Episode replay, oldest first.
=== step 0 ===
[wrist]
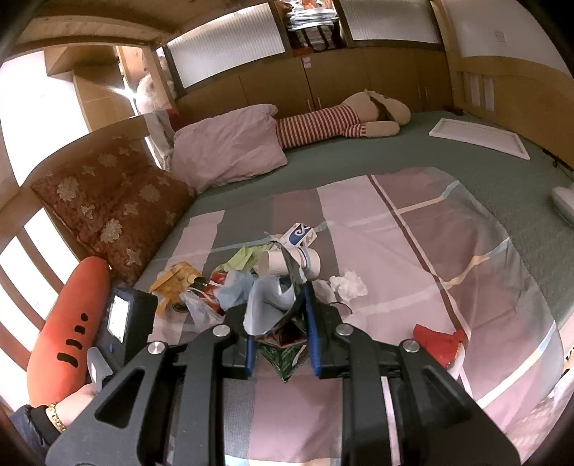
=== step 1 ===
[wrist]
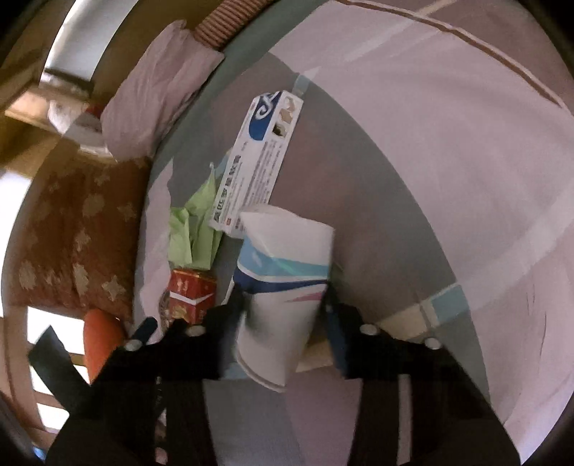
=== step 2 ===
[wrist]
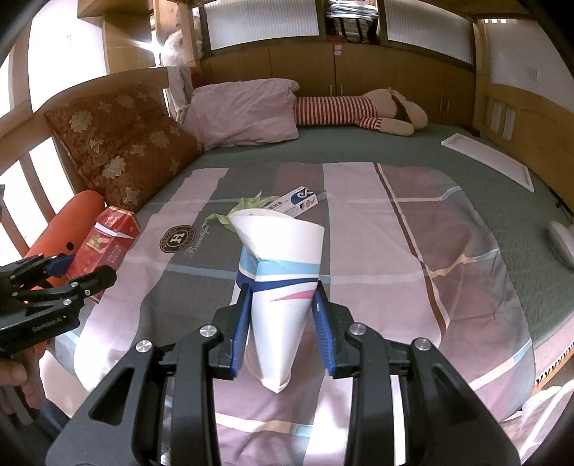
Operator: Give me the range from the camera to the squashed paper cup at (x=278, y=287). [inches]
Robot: 4.1 inches
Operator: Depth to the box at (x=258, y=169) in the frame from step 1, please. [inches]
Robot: 6.6 inches
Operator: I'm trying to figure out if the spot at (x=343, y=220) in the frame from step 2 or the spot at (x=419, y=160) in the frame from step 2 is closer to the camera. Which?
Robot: The spot at (x=343, y=220) in the frame from step 2
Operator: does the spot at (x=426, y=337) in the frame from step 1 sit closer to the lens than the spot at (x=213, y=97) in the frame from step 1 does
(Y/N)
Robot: Y
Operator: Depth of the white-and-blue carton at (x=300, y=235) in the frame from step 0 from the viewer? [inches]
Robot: 16.7 inches
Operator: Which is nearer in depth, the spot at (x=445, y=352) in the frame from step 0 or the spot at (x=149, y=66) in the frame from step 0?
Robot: The spot at (x=445, y=352) in the frame from step 0
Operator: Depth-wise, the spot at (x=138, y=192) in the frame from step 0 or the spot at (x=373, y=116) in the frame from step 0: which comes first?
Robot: The spot at (x=138, y=192) in the frame from step 0
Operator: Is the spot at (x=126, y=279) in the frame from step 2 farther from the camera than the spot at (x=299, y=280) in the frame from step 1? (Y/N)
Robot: Y
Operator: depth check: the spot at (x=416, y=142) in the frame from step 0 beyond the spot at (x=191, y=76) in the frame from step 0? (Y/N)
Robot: N
